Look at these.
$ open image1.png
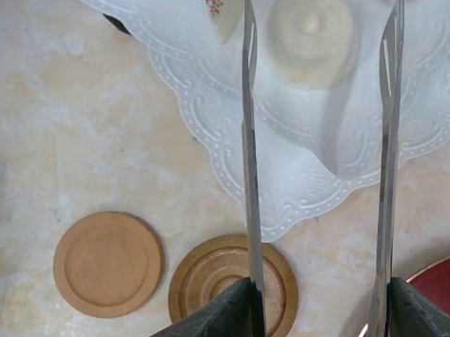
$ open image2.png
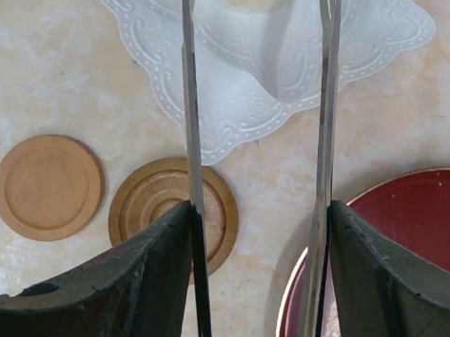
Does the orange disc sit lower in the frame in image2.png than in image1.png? No
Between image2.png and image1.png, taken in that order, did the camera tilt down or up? Up
